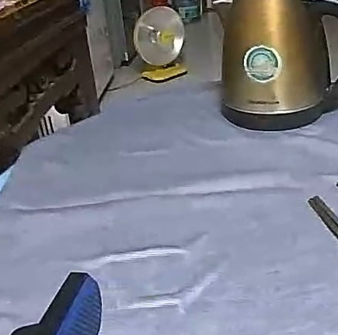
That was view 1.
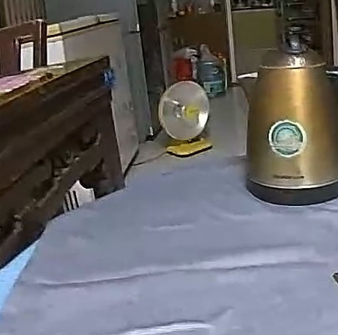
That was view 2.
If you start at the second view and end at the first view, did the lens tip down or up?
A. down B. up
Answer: A
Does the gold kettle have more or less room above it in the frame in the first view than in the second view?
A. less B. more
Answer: A
